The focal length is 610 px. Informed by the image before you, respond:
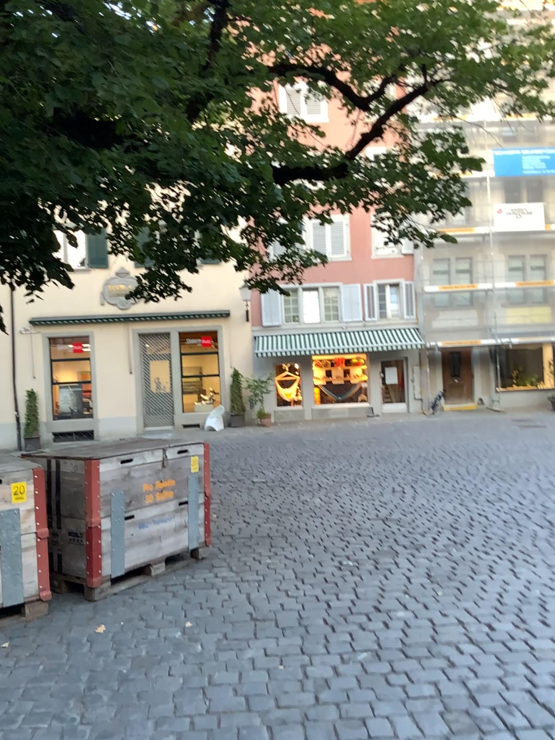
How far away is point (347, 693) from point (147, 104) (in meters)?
3.28

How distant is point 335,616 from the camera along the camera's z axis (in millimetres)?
3615

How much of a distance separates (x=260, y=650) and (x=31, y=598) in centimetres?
155

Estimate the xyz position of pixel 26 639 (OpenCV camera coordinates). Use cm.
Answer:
(-141, 156, 346)

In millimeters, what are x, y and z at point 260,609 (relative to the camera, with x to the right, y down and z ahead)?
(-98, 1516, 3746)

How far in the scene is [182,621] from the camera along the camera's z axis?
3.61 metres

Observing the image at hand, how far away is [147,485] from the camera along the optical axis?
4.59 meters

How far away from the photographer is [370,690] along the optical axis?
2.78 m

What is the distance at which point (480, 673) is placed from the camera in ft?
9.50

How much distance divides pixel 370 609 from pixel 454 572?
884 mm

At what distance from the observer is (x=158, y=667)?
306 centimetres

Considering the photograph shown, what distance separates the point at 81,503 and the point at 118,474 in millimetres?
314

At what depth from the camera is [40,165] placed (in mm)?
4020

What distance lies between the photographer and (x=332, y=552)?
15.8 ft

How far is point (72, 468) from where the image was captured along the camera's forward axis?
168 inches

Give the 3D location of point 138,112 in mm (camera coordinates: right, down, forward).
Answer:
(-810, -1468, 3611)
